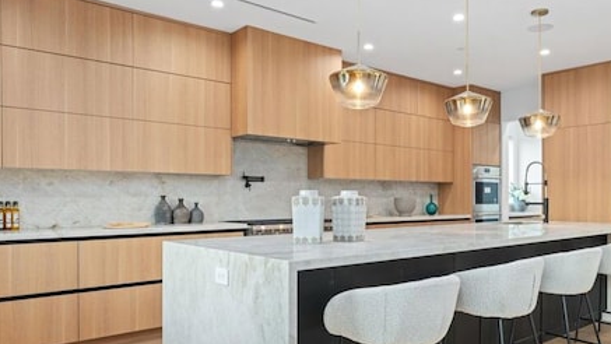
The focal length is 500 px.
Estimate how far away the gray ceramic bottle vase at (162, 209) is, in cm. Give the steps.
Edge pixels: (162, 194), (162, 224)
Real span ≈ 27.9 cm
Span in the image = 224 − 194 = 30 px
Distance = focal length × real span ÷ span in the image = 500 × 27.9 ÷ 30 = 465.0 cm
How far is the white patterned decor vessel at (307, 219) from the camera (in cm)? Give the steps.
Edge pixels: (307, 189), (307, 243)
Real span ≈ 26.3 cm
Span in the image = 243 − 189 = 54 px
Distance = focal length × real span ÷ span in the image = 500 × 26.3 ÷ 54 = 243.5 cm
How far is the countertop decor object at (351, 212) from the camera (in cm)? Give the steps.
Edge pixels: (348, 190), (348, 242)
Real span ≈ 26.7 cm
Span in the image = 242 − 190 = 52 px
Distance = focal length × real span ÷ span in the image = 500 × 26.7 ÷ 52 = 256.7 cm
